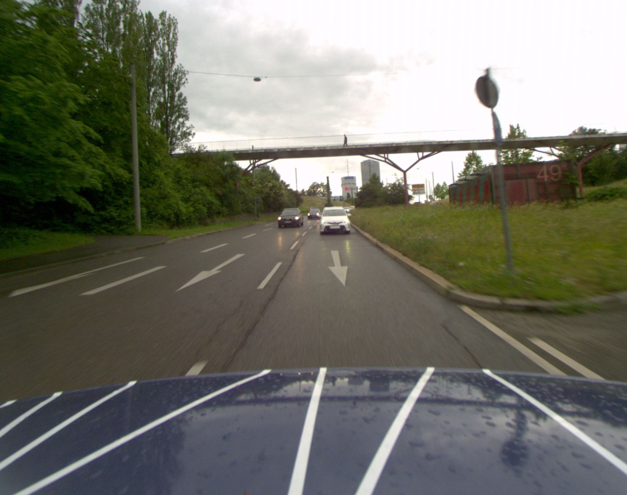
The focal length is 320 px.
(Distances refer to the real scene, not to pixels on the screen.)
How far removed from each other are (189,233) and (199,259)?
10.2m

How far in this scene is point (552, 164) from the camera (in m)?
16.9

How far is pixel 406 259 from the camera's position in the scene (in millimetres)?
8617

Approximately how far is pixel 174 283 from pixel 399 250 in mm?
6329

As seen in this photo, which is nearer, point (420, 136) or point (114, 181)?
point (114, 181)

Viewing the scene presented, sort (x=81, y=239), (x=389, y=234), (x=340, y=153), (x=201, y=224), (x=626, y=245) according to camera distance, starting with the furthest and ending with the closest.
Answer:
(x=340, y=153) → (x=201, y=224) → (x=81, y=239) → (x=389, y=234) → (x=626, y=245)

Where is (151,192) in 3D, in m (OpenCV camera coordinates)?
(-11.41, -4.00, 22.58)

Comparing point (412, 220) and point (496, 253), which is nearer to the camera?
point (496, 253)

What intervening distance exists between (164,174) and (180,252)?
13.8m

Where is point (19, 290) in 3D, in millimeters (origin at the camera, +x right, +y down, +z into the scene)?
(-6680, 931, 7665)

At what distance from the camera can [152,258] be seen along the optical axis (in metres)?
12.0

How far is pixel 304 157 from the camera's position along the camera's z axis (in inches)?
1533

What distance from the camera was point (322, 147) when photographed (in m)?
33.6

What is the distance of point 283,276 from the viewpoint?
26.1 ft

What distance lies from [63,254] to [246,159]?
29214mm

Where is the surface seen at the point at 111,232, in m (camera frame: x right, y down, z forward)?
(-12.78, -1.05, 20.67)

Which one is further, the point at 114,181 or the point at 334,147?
the point at 334,147

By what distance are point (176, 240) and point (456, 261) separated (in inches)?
584

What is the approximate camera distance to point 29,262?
433 inches

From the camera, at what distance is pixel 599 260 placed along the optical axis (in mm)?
7068

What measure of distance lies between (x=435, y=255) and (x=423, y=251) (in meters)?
0.34

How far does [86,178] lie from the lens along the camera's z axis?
10.2 m

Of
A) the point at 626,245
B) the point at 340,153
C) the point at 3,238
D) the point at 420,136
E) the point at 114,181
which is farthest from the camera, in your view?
the point at 340,153
